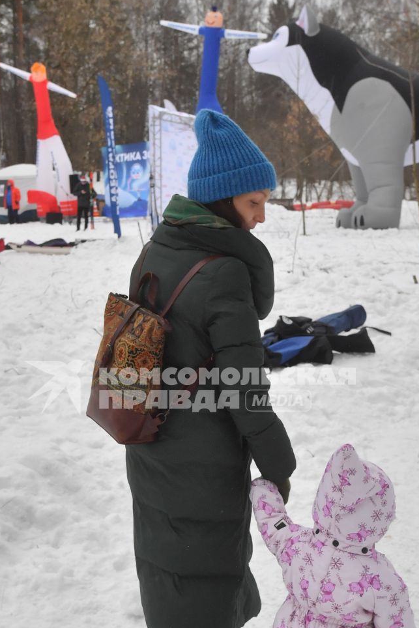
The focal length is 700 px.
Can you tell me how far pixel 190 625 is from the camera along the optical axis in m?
1.78

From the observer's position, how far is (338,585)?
161 centimetres

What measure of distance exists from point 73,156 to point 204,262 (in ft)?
78.1

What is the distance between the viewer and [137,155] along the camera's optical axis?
15289 mm

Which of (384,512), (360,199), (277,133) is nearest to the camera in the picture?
(384,512)

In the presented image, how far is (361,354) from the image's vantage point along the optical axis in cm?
541

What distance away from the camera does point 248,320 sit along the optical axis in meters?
1.74

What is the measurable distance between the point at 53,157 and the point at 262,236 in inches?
362

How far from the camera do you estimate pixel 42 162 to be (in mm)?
18056

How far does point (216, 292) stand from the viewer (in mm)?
1746

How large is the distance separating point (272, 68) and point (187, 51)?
21363 mm

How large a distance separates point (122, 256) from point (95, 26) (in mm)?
15627

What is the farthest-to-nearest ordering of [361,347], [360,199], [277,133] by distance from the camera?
1. [277,133]
2. [360,199]
3. [361,347]

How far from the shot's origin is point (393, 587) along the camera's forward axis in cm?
161

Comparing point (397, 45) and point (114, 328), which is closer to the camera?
point (114, 328)

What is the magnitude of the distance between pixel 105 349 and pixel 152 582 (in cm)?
65

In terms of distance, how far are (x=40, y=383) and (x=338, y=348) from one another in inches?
89.6

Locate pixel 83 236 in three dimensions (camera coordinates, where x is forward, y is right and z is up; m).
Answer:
(13.59, -2.44, 1.47)

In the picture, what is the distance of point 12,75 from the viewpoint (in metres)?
30.0

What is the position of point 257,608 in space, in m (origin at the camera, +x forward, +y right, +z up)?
(2.00, 0.14, -0.88)

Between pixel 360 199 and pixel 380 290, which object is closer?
pixel 380 290

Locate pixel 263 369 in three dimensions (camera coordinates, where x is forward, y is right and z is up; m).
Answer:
(1.79, 0.14, -0.15)
